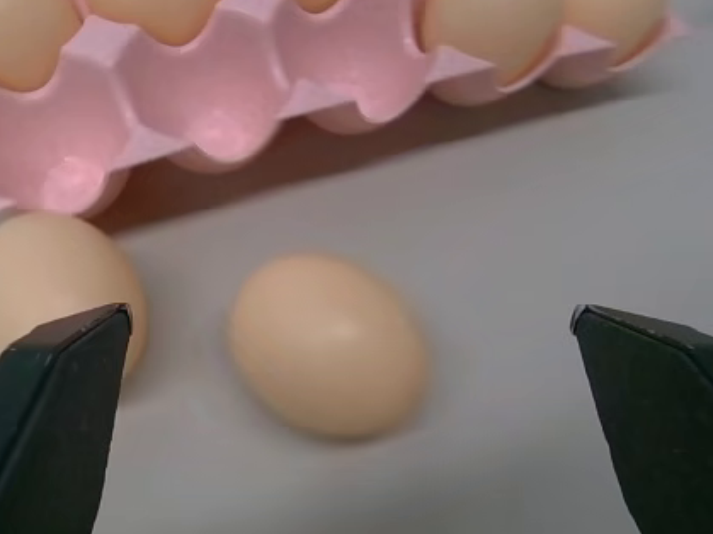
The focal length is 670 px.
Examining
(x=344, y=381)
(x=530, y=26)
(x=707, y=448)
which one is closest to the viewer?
(x=707, y=448)

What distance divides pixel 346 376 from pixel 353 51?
116mm

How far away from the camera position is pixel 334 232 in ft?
0.646

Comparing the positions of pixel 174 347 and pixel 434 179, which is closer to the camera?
pixel 174 347

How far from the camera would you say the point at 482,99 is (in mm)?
217

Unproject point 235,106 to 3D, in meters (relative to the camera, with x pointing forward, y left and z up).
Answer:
(0.200, 0.036, 0.048)

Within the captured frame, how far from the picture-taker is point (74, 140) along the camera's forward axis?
0.611 ft

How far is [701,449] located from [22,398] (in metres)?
0.073

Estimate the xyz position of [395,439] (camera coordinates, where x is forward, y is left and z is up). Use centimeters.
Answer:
(16.1, -0.9, -4.1)

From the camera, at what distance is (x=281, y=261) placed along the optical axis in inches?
6.02

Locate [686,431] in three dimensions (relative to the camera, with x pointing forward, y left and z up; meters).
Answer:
(0.079, -0.037, -0.019)

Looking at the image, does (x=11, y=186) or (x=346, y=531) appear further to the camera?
(x=11, y=186)

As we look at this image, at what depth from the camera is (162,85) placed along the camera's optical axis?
192 mm

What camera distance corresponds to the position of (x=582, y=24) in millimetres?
222

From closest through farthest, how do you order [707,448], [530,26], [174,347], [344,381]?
1. [707,448]
2. [344,381]
3. [174,347]
4. [530,26]

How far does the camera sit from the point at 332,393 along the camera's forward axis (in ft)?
0.465

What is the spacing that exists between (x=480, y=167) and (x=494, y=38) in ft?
0.130

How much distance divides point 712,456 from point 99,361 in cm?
7.3

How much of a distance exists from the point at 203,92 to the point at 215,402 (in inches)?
3.70

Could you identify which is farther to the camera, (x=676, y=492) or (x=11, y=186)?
(x=11, y=186)

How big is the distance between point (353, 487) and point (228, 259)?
2.82 inches

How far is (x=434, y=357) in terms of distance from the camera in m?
0.175

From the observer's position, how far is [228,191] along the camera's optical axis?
20.1 cm
